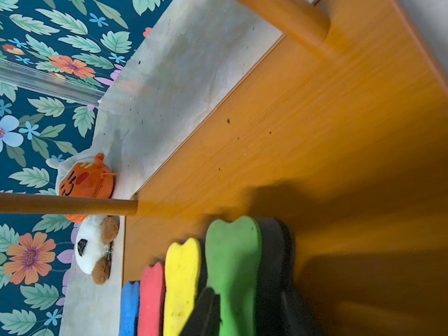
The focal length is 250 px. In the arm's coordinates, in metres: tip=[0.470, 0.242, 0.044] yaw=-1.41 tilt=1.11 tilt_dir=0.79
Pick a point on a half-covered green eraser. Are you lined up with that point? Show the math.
Half-covered green eraser: at (233, 248)
Going straight down, the gripper lands at: (243, 300)
Offset right in the picture: about -0.002 m
Offset up in the picture: about 0.017 m
Picture right, in the arm's axes = (cos(yaw), sin(yaw)) = (cos(-1.41), sin(-1.41)) = (0.160, -0.987)
Picture up, in the arm's axes = (-sin(yaw), cos(yaw)) = (0.987, 0.160)
Move = offset right * picture right + offset up * picture up = -0.002 * (0.160, -0.987) + 0.017 * (0.987, 0.160) = (0.016, 0.005) m
Target = tip + move = (0.470, 0.242) + (0.016, 0.005) = (0.486, 0.247) m
Distance to move = sqrt(0.016^2 + 0.005^2) = 0.017 m
Lined up (within 0.02 m)? 0.017 < 0.02, so yes
